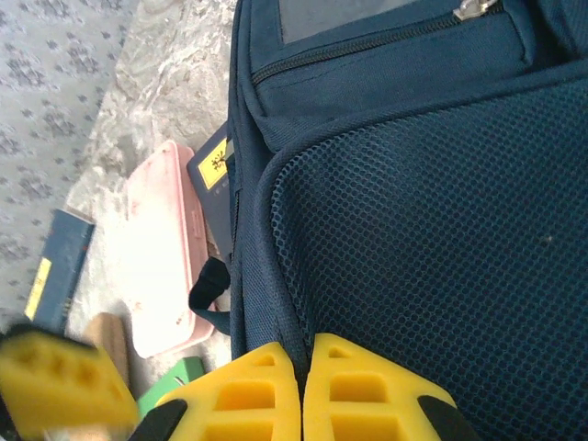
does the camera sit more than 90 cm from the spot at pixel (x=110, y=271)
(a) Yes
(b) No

b

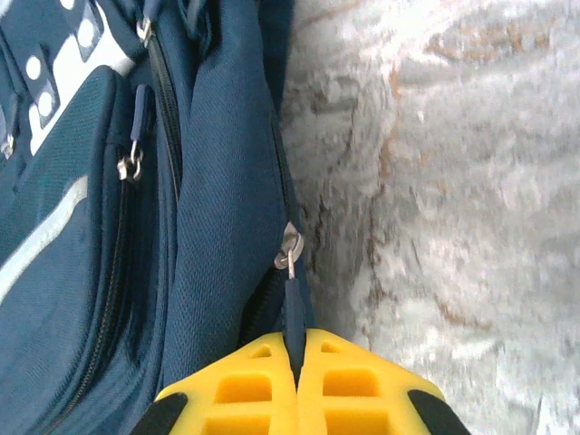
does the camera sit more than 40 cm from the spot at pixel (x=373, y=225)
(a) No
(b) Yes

a

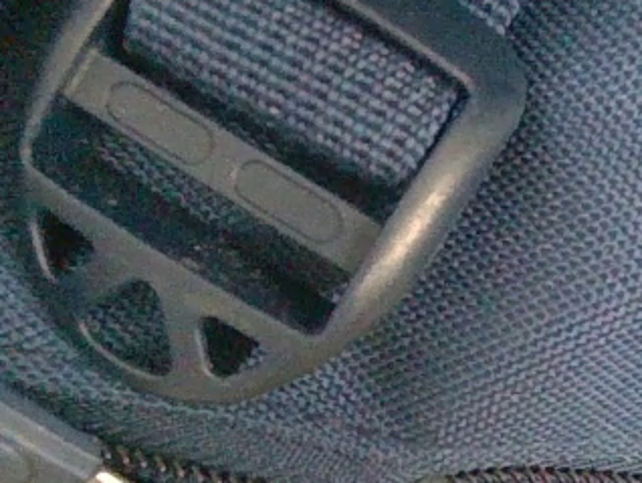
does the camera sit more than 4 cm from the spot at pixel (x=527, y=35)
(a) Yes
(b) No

a

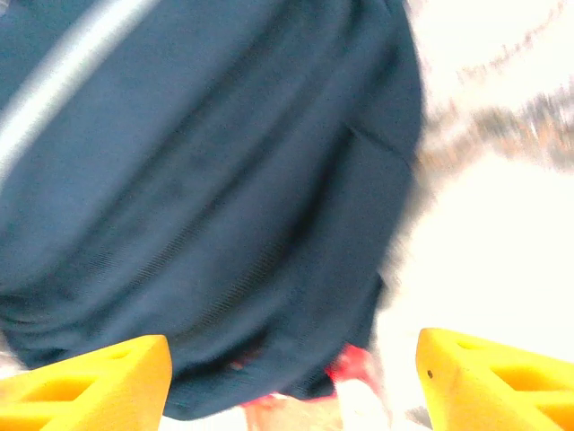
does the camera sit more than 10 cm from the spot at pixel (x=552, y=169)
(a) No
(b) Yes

b

